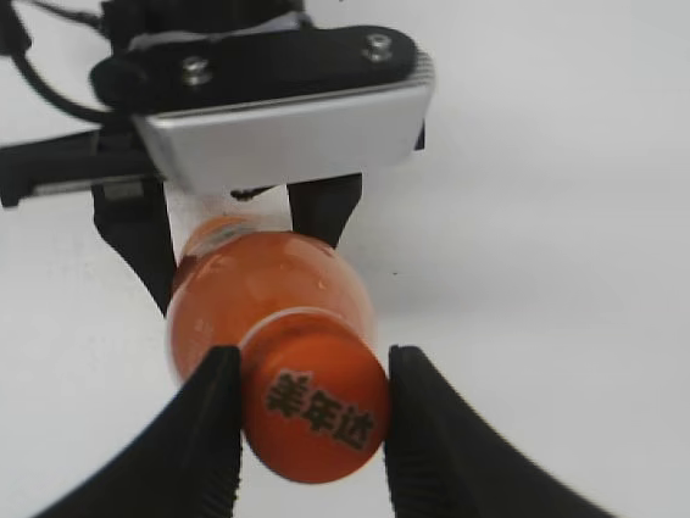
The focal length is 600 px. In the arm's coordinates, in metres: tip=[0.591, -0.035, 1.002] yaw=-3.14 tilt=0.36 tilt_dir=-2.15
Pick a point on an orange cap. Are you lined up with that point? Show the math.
Orange cap: pixel (317, 411)
Going straight down, the gripper lands at: (316, 395)
Error right in the picture ≈ -0.002 m
Error up in the picture ≈ 0.002 m
Picture right, in the arm's axes = (cos(yaw), sin(yaw)) = (cos(-3.14), sin(-3.14)) = (-1.000, -0.002)
Picture up, in the arm's axes = (-sin(yaw), cos(yaw)) = (0.002, -1.000)
Move = error right × picture right + error up × picture up = -0.002 × (-1.000, -0.002) + 0.002 × (0.002, -1.000) = (0.002, -0.002) m
New position = tip + move = (0.591, -0.035) + (0.002, -0.002) = (0.593, -0.037) m
Length of the move = √(0.002² + (-0.002)²) = 0.003 m
Lined up (within 0.02 m)? 0.003 < 0.02, so yes
